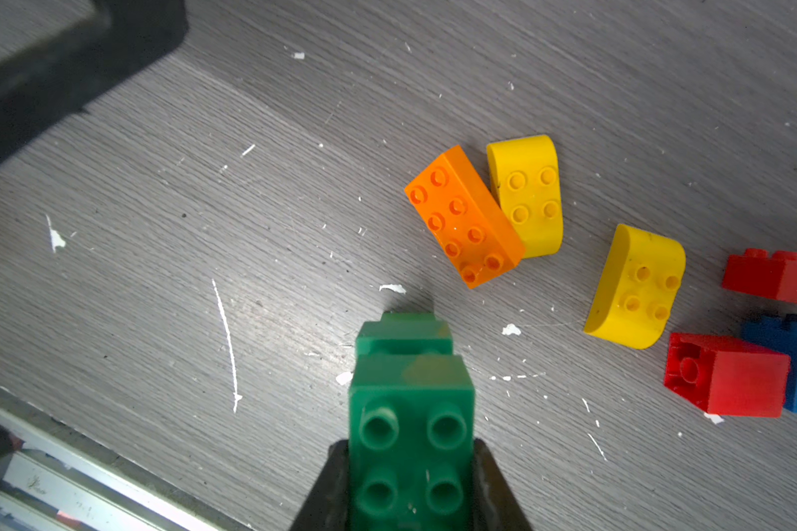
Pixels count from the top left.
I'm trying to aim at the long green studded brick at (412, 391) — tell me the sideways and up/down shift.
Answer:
left by 0.1 centimetres; up by 2.8 centimetres
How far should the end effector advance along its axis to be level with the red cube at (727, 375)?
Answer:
about 6.8 centimetres
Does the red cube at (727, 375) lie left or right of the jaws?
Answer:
right
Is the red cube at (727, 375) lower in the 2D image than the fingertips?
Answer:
no
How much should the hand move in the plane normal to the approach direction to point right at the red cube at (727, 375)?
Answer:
right by 16.0 centimetres; down by 3.6 centimetres
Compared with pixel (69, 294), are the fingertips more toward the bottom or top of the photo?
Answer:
bottom
